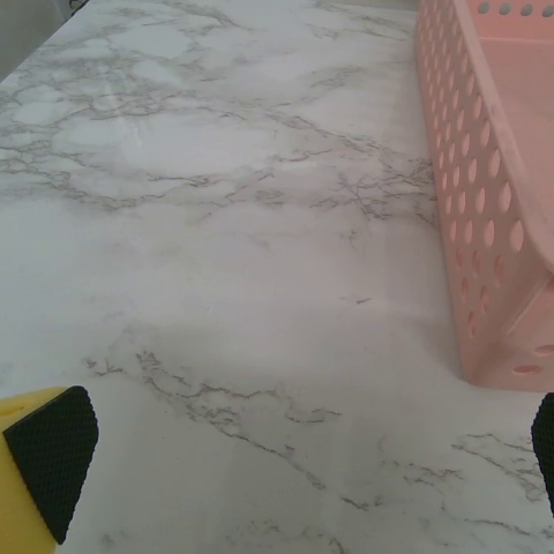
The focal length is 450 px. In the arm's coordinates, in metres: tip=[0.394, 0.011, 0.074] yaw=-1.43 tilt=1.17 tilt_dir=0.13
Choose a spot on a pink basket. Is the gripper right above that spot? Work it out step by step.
Pink basket: at (552, 100)
Going straight down, the gripper lands at: (308, 488)
Gap right in the picture ~ 0.144 m
Gap up in the picture ~ 0.221 m
Picture right, in the arm's axes = (cos(yaw), sin(yaw)) = (cos(-1.43), sin(-1.43)) = (0.140, -0.990)
Picture up, in the arm's axes = (-sin(yaw), cos(yaw)) = (0.990, 0.140)
Move = gap right * picture right + gap up * picture up = 0.144 * (0.140, -0.990) + 0.221 * (0.990, 0.140) = (0.239, -0.112) m
Target = tip + move = (0.394, 0.011) + (0.239, -0.112) = (0.633, -0.101) m
Distance to move = sqrt(0.239**2 + (-0.112)**2) = 0.264 m
Lined up (within 0.02 m)? 0.264 >= 0.02, so no
